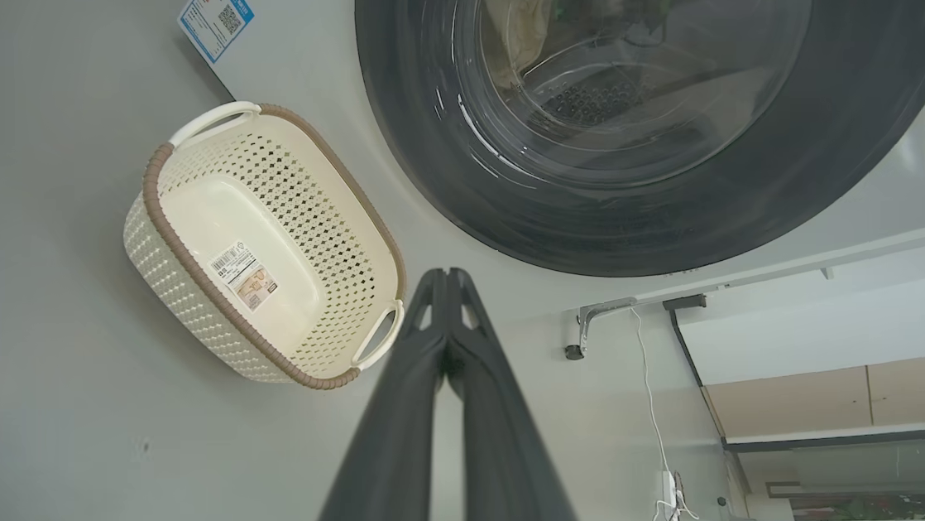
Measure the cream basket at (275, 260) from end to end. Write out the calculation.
Actual span ~ 28.9 cm
Opposite edges: (173, 136), (365, 369)
Span in the image = sqrt((365 - 173)**2 + (369 - 136)**2) = 302 px
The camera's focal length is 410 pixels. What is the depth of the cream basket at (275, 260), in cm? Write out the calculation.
Depth = focal length * actual span / span in the image = 410 * 28.9 / 302 = 39.2 cm
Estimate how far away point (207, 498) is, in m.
0.40
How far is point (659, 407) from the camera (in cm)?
216.2
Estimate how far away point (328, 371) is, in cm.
42.8
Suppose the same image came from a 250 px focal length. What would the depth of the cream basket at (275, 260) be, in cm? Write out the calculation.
Depth = focal length * actual span / span in the image = 250 * 28.9 / 302 = 23.9 cm
